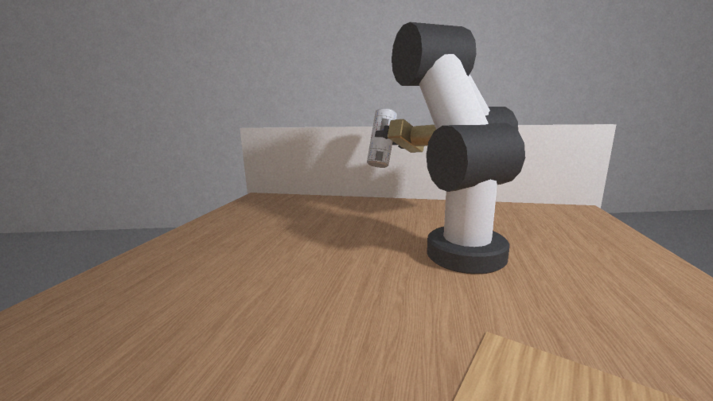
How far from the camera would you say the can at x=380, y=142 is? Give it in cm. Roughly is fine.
76 cm from the camera.

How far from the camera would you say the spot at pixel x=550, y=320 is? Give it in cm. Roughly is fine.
39 cm from the camera.

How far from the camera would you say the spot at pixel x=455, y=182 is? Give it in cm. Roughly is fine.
48 cm from the camera.

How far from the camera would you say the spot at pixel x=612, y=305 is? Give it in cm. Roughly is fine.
42 cm from the camera.

